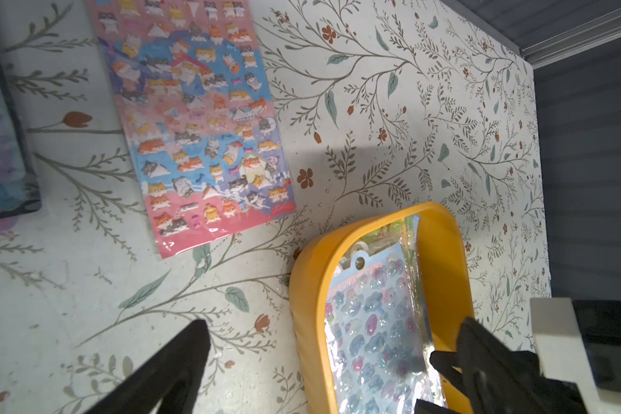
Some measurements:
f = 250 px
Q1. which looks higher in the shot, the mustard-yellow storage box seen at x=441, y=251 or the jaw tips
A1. The mustard-yellow storage box seen at x=441, y=251

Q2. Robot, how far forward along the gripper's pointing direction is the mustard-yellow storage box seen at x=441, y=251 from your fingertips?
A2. Around 4.9 inches

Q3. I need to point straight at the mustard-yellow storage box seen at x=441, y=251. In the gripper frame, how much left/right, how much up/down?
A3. 4.1 inches right, then 2.8 inches down

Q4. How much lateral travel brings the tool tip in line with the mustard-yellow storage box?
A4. 4.1 inches right

